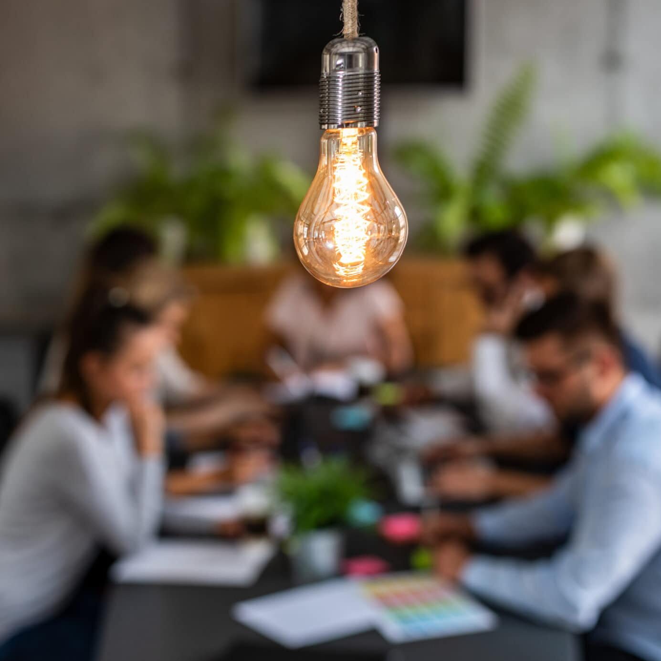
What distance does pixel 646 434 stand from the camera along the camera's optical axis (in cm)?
228

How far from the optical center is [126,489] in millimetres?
2812

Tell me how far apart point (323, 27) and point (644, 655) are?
473cm

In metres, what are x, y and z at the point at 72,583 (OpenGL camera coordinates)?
(-0.73, -0.71, -2.75)

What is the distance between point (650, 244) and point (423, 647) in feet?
16.3

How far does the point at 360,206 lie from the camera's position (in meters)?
1.19

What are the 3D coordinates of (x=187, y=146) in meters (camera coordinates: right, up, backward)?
(-0.96, 1.23, -6.54)

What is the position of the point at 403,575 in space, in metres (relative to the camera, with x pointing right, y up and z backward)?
(0.18, -0.60, -2.39)

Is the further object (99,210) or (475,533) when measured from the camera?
(99,210)

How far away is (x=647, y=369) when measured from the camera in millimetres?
3182

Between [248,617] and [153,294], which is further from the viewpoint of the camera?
[153,294]

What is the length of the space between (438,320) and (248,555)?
364cm

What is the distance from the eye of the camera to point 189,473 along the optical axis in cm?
319

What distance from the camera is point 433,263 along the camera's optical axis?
5.95 metres

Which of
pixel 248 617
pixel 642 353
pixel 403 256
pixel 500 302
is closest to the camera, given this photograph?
pixel 248 617

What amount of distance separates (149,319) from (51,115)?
4177 millimetres

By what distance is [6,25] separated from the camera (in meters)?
6.37

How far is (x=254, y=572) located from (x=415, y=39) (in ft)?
14.4

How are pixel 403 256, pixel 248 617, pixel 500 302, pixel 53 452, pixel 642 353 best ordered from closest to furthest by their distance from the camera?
pixel 248 617, pixel 53 452, pixel 642 353, pixel 500 302, pixel 403 256

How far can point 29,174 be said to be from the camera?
654 centimetres

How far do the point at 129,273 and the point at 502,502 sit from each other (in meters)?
1.66

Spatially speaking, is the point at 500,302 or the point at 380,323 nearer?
the point at 500,302

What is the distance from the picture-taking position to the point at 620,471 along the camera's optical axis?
2206 mm
